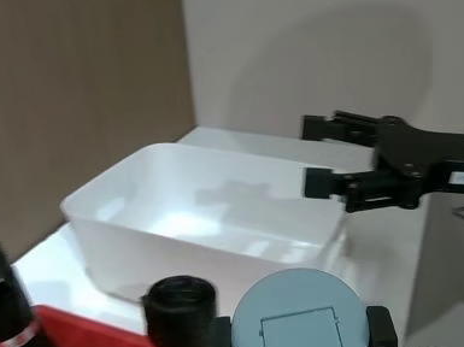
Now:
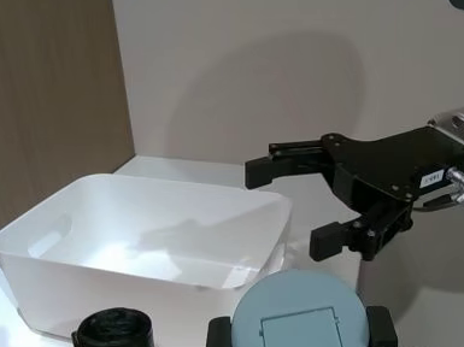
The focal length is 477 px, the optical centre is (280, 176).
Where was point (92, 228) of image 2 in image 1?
[156, 195]
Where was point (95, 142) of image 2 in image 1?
[160, 112]
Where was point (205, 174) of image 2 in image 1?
[266, 147]
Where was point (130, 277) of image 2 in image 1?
[194, 246]
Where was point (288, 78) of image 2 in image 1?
[355, 52]
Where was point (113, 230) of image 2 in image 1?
[176, 199]
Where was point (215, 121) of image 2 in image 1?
[277, 94]
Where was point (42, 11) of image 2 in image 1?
out of view
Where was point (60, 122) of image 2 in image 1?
[128, 91]
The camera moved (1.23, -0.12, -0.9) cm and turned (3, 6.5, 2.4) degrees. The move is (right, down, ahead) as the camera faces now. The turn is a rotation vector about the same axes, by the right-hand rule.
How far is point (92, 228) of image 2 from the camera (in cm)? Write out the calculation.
In image 1: (156, 195)
Lens distortion: small
Corrected for the turn = (156, 195) rotated by (-3, -6.5, -2.4) degrees = (97, 228)
Disparity in x = 97 - 92 = 5 px, too small to triangulate
Estimated depth ≈ 64.8 cm
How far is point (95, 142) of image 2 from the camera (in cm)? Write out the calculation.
In image 1: (160, 112)
Lens distortion: small
Corrected for the turn = (160, 112) rotated by (-3, -6.5, -2.4) degrees = (99, 142)
Disparity in x = 99 - 95 = 4 px, too small to triangulate
Estimated depth ≈ 85.0 cm
